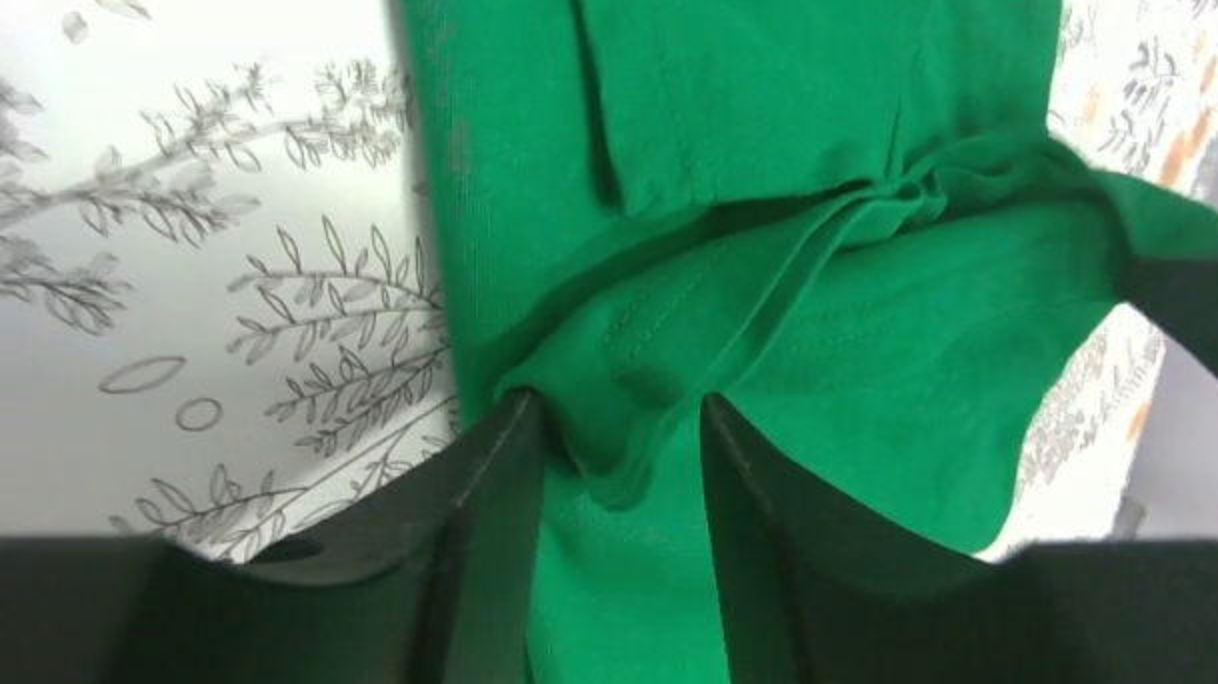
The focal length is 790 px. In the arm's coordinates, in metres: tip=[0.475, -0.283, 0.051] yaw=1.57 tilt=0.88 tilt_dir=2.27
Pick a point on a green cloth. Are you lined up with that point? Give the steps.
Green cloth: at (735, 63)
Where the gripper would land if lowered straight down: (607, 399)
Gap right in the picture ≈ 0.044 m
Gap up in the picture ≈ 0.060 m
Picture right, in the arm's axes = (cos(yaw), sin(yaw)) = (cos(1.57), sin(1.57)) = (0.001, 1.000)
Picture up, in the arm's axes = (-sin(yaw), cos(yaw)) = (-1.000, 0.001)
Move = gap right · picture right + gap up · picture up = 0.044 · (0.001, 1.000) + 0.060 · (-1.000, 0.001) = (-0.060, 0.044) m
Goal = tip + move = (0.475, -0.283) + (-0.060, 0.044) = (0.415, -0.239) m
Length of the move = √((-0.060)² + 0.044²) = 0.074 m
Lined up (within 0.02 m)? 0.074 ≥ 0.02, so no
